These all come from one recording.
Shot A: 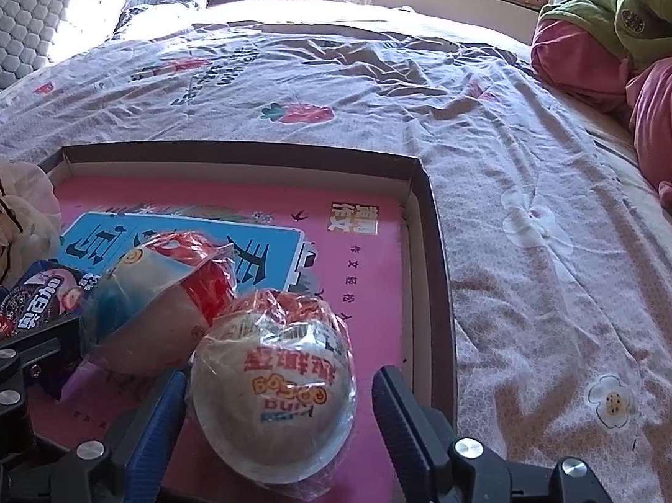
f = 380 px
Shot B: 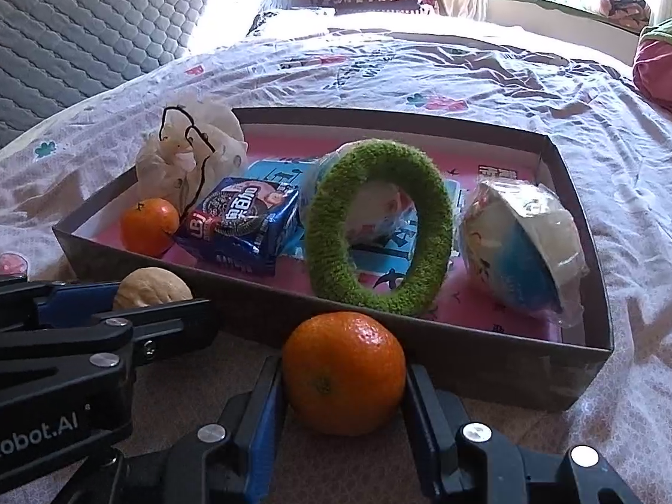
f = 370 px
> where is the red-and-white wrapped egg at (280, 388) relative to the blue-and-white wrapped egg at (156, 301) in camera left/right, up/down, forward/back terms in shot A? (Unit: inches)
right 1.7 inches, down 0.8 inches and back 1.2 inches
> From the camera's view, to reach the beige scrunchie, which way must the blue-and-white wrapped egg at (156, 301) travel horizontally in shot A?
left
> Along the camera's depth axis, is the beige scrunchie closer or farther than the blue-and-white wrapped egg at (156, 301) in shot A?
farther
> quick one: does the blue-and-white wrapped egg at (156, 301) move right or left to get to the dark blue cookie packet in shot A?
left
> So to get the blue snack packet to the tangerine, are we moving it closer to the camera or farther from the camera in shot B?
closer
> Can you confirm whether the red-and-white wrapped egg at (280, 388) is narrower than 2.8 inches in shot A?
yes
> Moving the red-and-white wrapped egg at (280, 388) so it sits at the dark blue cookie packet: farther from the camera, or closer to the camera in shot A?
farther
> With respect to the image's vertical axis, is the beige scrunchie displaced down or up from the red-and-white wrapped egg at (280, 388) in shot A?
up
